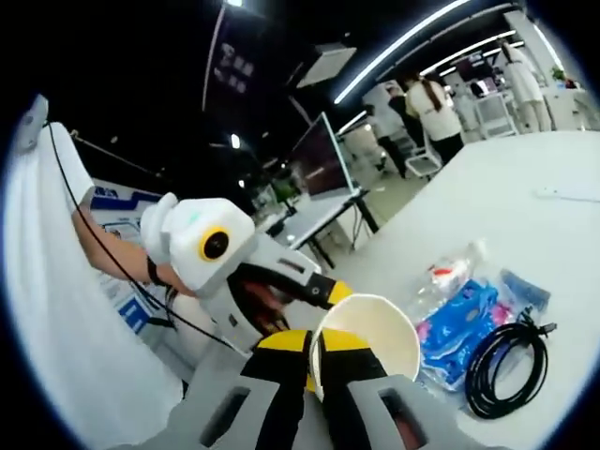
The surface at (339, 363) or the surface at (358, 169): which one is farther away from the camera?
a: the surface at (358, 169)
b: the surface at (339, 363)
a: the surface at (358, 169)

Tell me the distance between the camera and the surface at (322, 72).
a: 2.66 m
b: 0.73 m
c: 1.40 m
a: 2.66 m

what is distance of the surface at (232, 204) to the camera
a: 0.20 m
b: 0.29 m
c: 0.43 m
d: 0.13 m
d: 0.13 m

